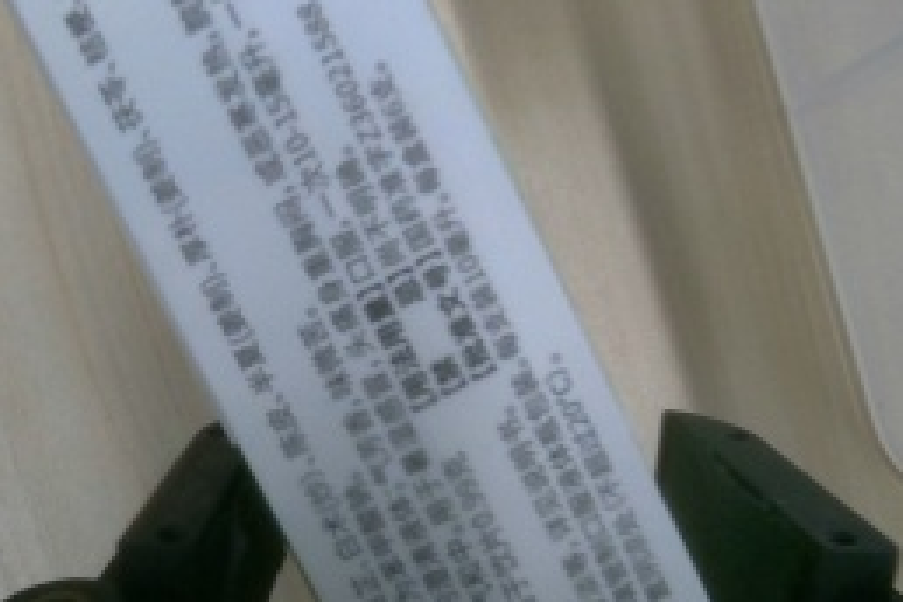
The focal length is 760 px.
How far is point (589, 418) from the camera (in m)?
0.06
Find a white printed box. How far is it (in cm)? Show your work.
Position in the image: (428, 397)
Edge pixels: (255, 480), (577, 317)
Apparent size = √((577 - 255)² + (480 - 317)²) = 361 px
True size ≈ 2.8 cm
Distance from the camera = focal length · true size / apparent size = 760 · 2.8 / 361 = 5.9 cm
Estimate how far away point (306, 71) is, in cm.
5.7
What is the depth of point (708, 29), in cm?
15.2
